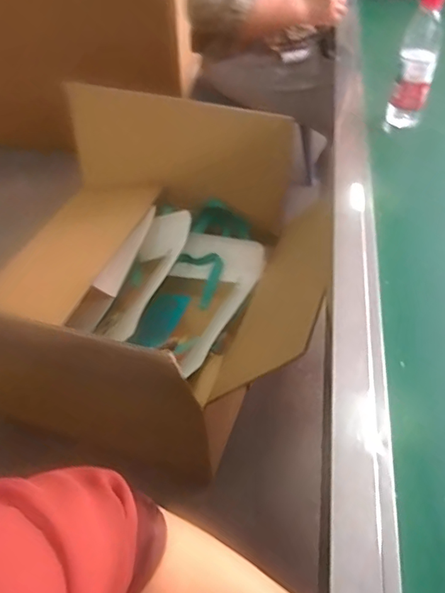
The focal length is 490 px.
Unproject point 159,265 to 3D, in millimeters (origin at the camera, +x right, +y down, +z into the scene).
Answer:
(-145, -71, 1144)

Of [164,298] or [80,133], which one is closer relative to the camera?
[164,298]

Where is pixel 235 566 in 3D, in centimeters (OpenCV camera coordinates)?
(1.0, 19.8, 35.9)

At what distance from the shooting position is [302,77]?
1.343 m

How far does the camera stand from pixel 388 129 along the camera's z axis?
99.8cm

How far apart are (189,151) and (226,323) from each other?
588mm

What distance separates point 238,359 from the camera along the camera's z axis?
1019 mm

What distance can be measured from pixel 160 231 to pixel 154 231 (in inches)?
0.63

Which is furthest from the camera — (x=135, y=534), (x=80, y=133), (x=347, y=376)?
(x=80, y=133)

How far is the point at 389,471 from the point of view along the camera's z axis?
1.560 ft

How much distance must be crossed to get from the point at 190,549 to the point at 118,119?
4.028ft

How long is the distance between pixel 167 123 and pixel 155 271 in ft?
1.600

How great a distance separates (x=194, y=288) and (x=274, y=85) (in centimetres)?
66.1

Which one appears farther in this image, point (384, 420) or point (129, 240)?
point (129, 240)

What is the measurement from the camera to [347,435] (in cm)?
49.8

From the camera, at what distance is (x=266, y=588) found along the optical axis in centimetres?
34.6

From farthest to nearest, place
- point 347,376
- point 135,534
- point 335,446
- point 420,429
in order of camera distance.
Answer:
point 420,429
point 347,376
point 335,446
point 135,534

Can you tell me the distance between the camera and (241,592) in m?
0.348

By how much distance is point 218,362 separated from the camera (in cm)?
105.5

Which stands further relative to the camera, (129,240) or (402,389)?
(129,240)

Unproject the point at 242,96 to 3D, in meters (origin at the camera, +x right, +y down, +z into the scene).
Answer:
(0.058, -0.571, 1.409)

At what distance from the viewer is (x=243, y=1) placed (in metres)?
1.073

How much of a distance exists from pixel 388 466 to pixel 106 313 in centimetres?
79.5
